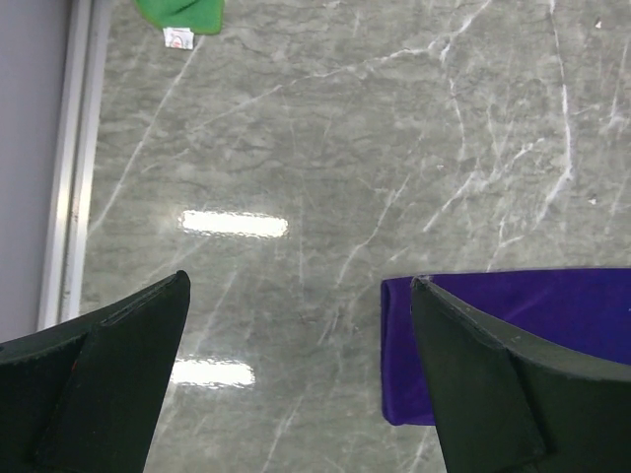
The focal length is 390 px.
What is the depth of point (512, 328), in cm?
9.7
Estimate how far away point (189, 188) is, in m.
0.35
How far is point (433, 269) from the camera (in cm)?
38.1
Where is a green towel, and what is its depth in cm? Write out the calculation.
Location: (200, 15)
Endpoints: (145, 17), (221, 17)
Apparent span = 221 - 145 = 76 px
Physical span ~ 6.8 cm
Distance = focal length * physical span / apparent span = 390 * 6.8 / 76 = 34.9 cm
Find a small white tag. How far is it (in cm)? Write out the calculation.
Location: (178, 38)
Endpoints: (165, 38), (192, 38)
Apparent span = 192 - 165 = 27 px
Physical span ~ 2.5 cm
Distance = focal length * physical span / apparent span = 390 * 2.5 / 27 = 36.1 cm
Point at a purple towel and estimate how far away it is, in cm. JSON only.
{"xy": [577, 309], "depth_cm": 39.7}
